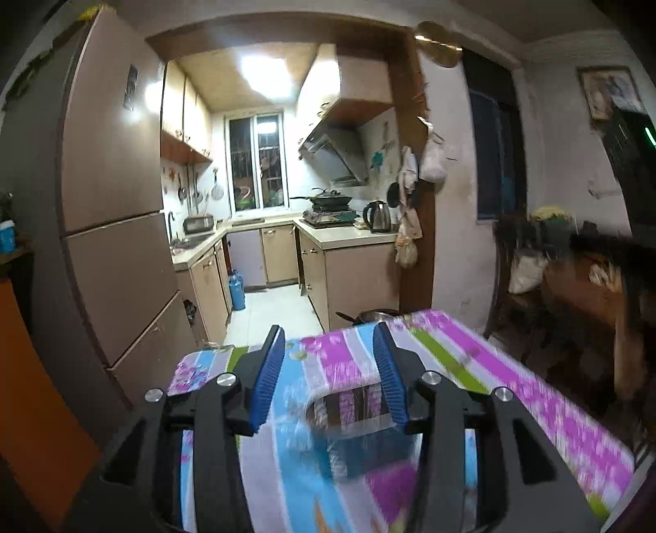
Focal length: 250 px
Determine whether the holder at pixel (356, 427) is positioned farther from the camera than the table at pixel (512, 369). True or false?
False.
Determine whether the surface at (459, 372) is positioned farther from the camera than the surface at (510, 197). True or false?
False.
Determine whether the surface at (193, 300) is positioned farther from the camera than the surface at (174, 216). True or false?
False.
Determine whether the surface at (448, 211) is positioned farther from the camera than the surface at (320, 283). True or false?
False.
Checking: how far is the surface at (148, 119) from my camera right now, in centimeters?
61
What distance separates the surface at (448, 211) from the table at pixel (512, 369), in centimeters?
105
